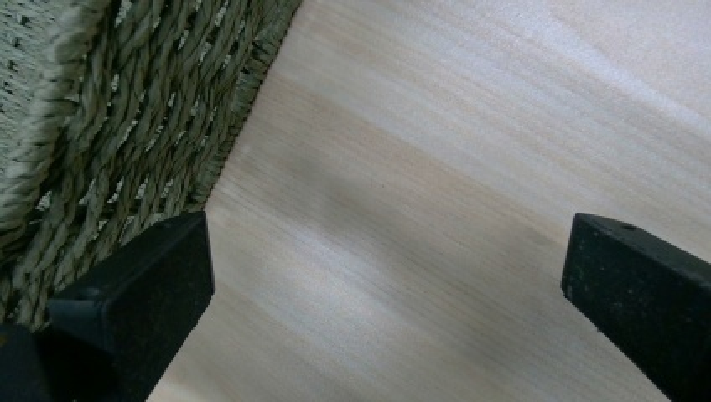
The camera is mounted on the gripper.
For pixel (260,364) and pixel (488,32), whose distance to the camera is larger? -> pixel (260,364)
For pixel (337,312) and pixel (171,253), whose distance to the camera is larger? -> pixel (337,312)
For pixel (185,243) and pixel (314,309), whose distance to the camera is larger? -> pixel (314,309)
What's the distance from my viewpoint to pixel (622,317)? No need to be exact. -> approximately 74 millimeters
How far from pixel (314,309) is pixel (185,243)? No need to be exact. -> approximately 75 millimeters
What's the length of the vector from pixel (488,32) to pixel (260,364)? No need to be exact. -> approximately 151 millimeters
